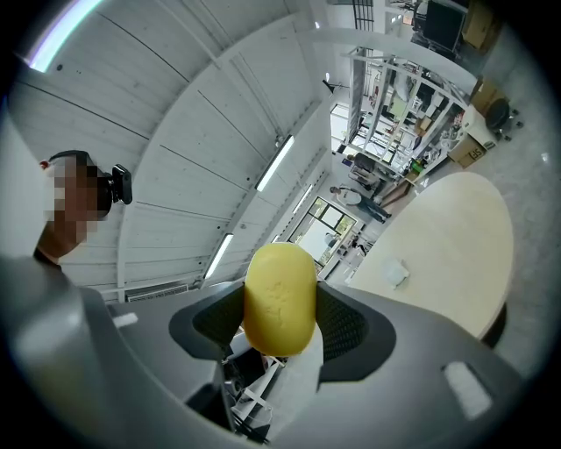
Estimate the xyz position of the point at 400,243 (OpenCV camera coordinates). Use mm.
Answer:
(665, 129, 591)

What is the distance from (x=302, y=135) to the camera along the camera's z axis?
300.4 centimetres

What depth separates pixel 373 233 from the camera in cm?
351.0

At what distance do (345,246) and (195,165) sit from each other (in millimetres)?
5554

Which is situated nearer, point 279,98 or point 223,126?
point 223,126

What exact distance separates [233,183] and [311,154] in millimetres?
2910

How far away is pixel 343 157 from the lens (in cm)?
581.1

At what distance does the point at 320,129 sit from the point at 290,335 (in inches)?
178.94

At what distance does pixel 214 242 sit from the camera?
2.770 metres

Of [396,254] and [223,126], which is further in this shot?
[223,126]

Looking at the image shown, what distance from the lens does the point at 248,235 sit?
12.544ft

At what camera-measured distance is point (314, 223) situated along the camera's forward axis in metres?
5.912

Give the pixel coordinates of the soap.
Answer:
[280,298]

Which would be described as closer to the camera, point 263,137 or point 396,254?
point 396,254

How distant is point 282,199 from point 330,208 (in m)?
2.585

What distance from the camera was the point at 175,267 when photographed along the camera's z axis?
216.5 cm

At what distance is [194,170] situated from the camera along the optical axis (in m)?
1.578

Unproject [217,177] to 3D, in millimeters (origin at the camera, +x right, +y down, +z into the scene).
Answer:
(-1018, -689, 1963)
